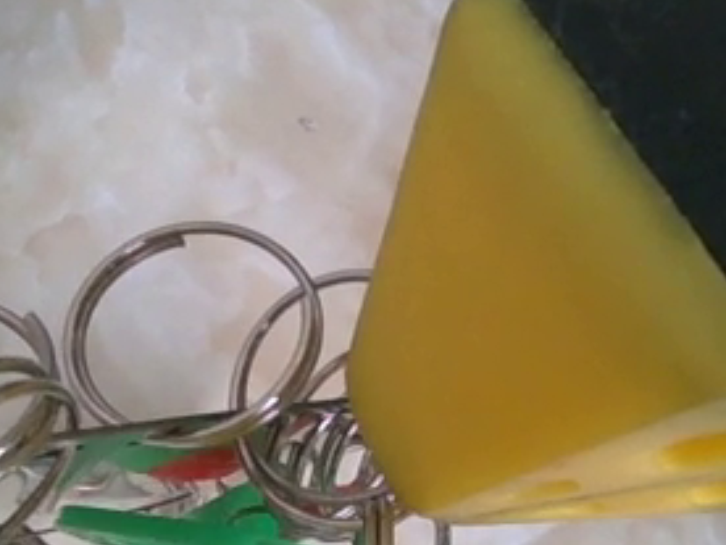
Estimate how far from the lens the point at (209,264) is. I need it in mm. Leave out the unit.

267

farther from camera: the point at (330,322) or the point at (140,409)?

point at (330,322)

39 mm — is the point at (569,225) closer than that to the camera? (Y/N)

N

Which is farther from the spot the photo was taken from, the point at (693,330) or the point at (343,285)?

point at (343,285)

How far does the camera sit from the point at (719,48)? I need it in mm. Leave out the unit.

62

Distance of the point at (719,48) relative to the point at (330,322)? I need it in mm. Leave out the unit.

223

